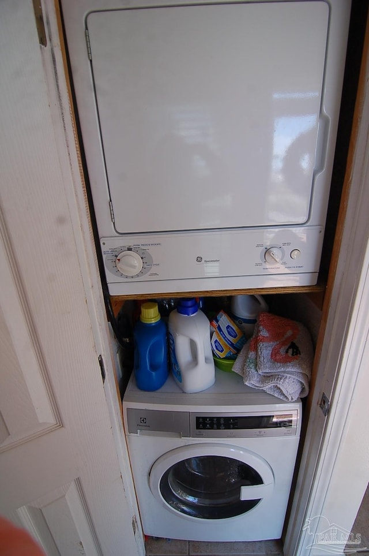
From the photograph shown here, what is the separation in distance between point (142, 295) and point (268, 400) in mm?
641

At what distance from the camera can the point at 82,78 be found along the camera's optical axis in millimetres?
700

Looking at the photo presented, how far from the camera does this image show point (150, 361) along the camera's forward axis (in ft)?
3.62

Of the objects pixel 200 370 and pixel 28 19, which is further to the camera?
pixel 200 370

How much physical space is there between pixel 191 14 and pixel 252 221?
21.2 inches

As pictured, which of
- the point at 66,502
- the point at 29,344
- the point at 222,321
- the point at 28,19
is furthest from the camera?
the point at 222,321

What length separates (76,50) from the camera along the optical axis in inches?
26.9

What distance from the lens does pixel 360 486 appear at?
106cm

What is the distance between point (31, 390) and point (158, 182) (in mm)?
666

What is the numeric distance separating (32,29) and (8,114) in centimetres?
17

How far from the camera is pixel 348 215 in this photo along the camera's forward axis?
0.76 metres

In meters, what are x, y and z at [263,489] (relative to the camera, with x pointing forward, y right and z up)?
(1.14, 0.34, -0.89)

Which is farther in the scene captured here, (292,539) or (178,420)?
(292,539)

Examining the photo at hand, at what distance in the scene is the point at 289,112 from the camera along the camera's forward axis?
73cm

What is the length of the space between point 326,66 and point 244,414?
1.13 metres

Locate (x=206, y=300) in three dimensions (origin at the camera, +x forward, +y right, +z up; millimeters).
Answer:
(1400, 112, -117)

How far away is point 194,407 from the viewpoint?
41.1 inches

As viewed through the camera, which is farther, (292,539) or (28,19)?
(292,539)

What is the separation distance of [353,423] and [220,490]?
810 millimetres

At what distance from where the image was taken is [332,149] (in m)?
0.77

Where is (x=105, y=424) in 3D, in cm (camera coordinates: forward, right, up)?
(87, -25, -47)

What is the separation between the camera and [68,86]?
67cm

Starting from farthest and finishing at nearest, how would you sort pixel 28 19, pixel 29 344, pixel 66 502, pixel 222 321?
pixel 222 321, pixel 66 502, pixel 29 344, pixel 28 19
